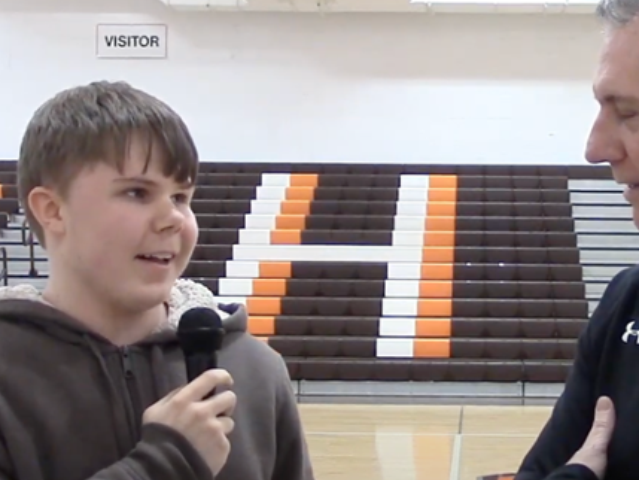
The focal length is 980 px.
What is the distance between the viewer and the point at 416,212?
449 inches

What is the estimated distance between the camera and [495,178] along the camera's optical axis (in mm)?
11730

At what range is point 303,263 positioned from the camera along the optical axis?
10691 millimetres

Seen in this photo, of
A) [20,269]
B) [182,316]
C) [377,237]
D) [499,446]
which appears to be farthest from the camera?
[377,237]

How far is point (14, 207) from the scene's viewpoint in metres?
10.3

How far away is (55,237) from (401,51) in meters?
11.2

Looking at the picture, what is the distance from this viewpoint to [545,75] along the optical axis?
11990mm

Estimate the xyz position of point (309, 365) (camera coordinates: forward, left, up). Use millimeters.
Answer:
(8961, 94, -1153)

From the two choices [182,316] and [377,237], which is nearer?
[182,316]

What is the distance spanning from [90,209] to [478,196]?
1041 cm

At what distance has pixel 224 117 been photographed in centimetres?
1244

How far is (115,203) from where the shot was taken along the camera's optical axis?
1350 millimetres

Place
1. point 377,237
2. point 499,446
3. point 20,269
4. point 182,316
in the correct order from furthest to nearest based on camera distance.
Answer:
point 377,237 → point 20,269 → point 499,446 → point 182,316

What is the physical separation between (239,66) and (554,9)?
396 centimetres

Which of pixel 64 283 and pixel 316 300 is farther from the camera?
pixel 316 300

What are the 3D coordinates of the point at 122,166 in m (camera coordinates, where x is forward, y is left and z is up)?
(1.36, 0.26, 0.10)

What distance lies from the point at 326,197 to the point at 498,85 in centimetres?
260

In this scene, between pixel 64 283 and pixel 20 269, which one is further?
pixel 20 269

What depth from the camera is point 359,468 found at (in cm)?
579

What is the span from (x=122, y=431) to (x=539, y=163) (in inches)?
437

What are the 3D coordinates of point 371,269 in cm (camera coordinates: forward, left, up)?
(1058, -57, -31)

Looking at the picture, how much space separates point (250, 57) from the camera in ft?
41.0

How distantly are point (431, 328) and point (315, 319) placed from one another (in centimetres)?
115
